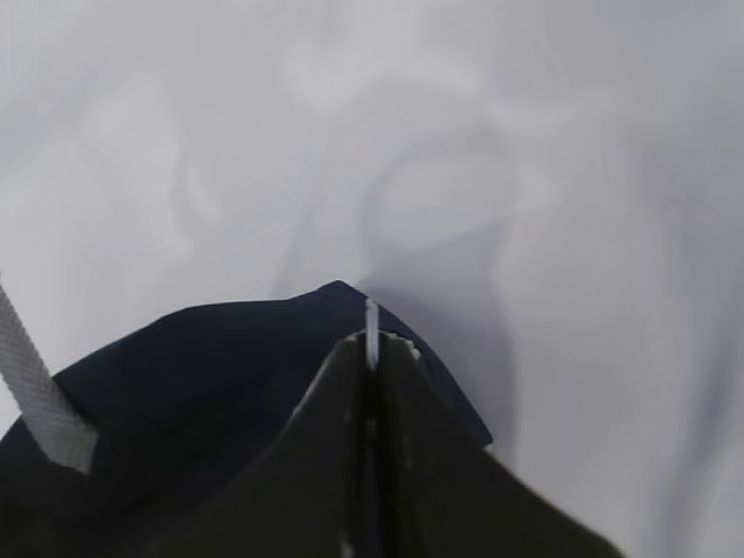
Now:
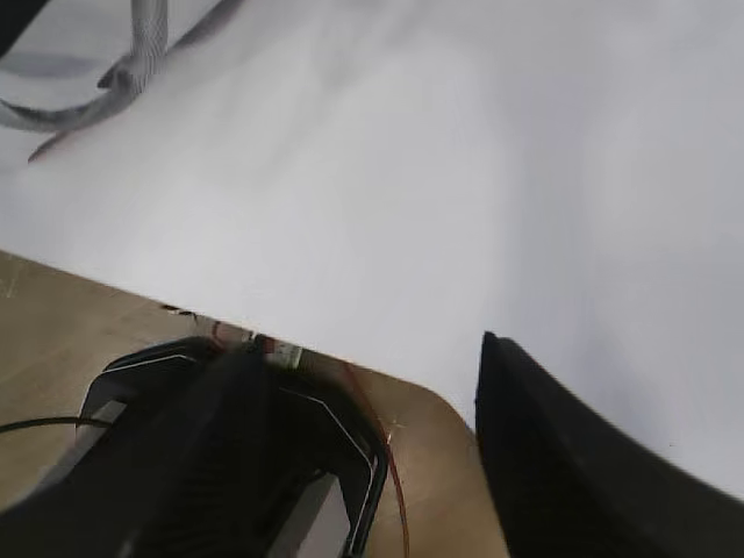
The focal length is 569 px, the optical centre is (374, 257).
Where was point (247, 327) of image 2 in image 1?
out of view
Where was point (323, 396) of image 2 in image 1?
out of view
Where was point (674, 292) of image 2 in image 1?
out of view
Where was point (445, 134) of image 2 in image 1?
out of view
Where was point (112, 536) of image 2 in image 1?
on the gripper
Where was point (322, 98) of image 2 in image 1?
out of view
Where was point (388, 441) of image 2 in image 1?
out of view
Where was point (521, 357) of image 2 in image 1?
on the gripper
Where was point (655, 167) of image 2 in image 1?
out of view
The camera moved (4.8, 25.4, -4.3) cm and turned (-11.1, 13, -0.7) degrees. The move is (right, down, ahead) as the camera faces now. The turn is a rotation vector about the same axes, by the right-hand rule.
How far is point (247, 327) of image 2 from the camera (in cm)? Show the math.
Match in image 1: out of view, so can't triangulate
Estimated depth ≈ 38.4 cm
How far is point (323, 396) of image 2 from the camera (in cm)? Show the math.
Match in image 1: out of view, so can't triangulate
Estimated depth ≈ 104.6 cm
